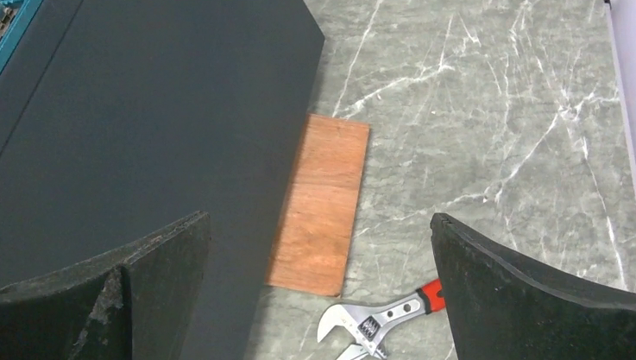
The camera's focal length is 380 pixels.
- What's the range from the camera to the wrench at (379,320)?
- 41.8 cm
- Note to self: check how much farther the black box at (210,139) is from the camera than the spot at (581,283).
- 25.2 cm
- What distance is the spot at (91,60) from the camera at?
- 23.1 cm
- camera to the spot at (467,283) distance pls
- 10.6 cm
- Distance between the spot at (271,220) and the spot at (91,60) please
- 24.1 cm
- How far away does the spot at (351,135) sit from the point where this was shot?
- 48.2 cm
